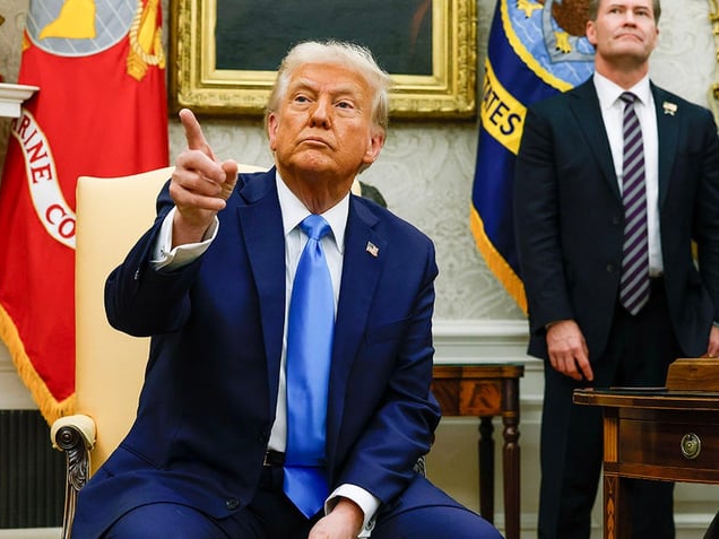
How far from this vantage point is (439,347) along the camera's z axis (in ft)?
16.6

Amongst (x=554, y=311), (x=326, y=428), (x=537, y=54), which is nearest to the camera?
(x=326, y=428)

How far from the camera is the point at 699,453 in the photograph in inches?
107

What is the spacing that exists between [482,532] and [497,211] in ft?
8.84

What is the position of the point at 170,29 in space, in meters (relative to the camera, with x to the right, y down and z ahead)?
(-0.73, -0.92, 4.93)

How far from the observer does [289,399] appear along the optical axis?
2.44 metres

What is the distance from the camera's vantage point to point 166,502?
89.7 inches

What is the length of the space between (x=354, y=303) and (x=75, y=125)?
7.69ft

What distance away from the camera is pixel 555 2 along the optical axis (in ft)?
16.1

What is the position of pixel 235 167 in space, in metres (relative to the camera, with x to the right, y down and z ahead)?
(-0.21, -0.17, 2.13)

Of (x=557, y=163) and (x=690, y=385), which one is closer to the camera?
(x=690, y=385)

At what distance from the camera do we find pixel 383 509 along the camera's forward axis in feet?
7.93

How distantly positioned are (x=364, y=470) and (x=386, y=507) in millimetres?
90

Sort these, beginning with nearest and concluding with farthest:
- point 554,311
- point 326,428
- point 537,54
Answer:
point 326,428
point 554,311
point 537,54

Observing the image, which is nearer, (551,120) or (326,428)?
(326,428)

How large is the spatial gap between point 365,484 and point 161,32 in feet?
9.20

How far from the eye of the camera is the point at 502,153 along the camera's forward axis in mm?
4855

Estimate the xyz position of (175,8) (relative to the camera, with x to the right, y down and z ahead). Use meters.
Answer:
(-0.70, -1.00, 4.91)

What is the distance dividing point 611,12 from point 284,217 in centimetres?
216

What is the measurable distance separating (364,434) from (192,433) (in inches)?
13.4

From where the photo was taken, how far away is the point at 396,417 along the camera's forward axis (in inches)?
100

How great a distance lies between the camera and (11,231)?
4.64 m
